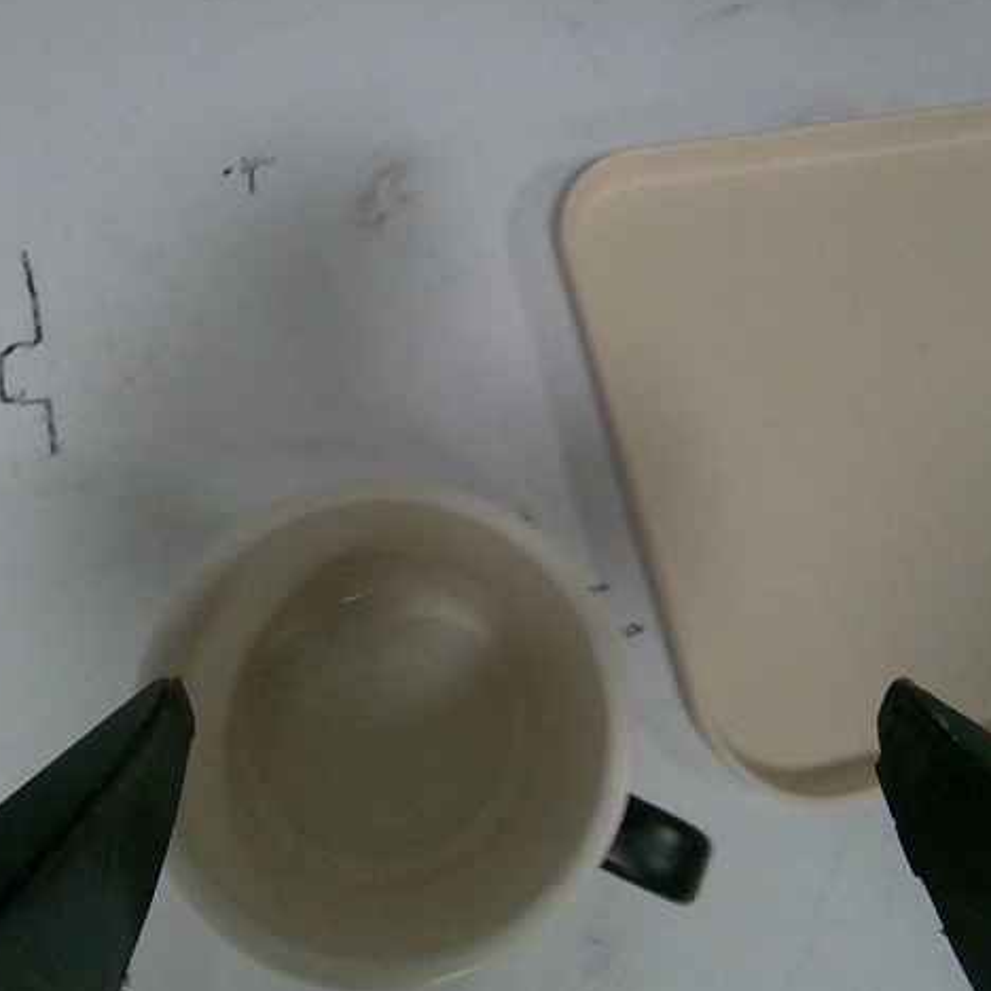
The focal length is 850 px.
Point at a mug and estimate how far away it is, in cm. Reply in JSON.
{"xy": [401, 665], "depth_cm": 24.4}
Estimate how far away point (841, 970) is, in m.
0.230
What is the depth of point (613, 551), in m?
0.260
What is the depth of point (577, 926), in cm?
22.8
